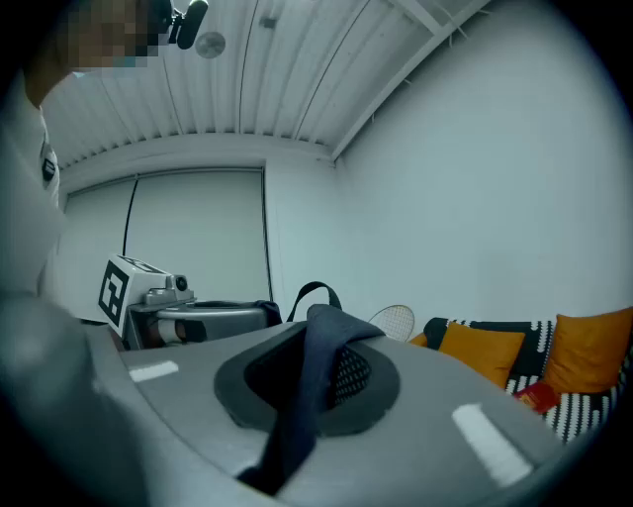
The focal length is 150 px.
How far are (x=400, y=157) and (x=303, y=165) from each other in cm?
125.7

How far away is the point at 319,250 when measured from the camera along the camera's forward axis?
72.15 inches

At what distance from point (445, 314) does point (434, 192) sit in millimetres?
1052

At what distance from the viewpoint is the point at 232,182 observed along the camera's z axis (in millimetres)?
1738

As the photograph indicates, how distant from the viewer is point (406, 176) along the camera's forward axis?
1.288 metres

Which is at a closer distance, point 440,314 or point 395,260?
point 440,314

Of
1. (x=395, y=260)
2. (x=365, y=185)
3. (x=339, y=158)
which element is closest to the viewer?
(x=395, y=260)

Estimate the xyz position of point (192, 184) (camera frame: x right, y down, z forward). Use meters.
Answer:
(-1.586, -0.859, 1.542)

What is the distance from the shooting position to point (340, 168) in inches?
82.59

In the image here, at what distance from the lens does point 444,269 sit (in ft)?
3.325

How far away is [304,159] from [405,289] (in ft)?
6.864

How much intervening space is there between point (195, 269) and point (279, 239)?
1061 mm

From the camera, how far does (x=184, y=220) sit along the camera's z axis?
1473 millimetres

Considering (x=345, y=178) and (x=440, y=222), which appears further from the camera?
(x=345, y=178)

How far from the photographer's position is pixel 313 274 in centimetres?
174.5

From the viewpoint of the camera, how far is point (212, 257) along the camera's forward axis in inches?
60.93

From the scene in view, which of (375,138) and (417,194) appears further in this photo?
(375,138)

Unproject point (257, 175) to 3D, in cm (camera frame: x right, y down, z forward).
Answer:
(-77.6, -102.9, 186.7)

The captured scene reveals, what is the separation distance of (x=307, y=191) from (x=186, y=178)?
1.655m

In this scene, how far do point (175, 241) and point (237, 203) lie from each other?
0.900 meters

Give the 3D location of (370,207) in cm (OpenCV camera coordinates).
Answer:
(68.4, -52.5, 172.2)

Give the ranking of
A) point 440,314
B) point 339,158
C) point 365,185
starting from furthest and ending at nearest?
point 339,158 → point 365,185 → point 440,314

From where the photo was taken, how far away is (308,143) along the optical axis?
194.5 centimetres
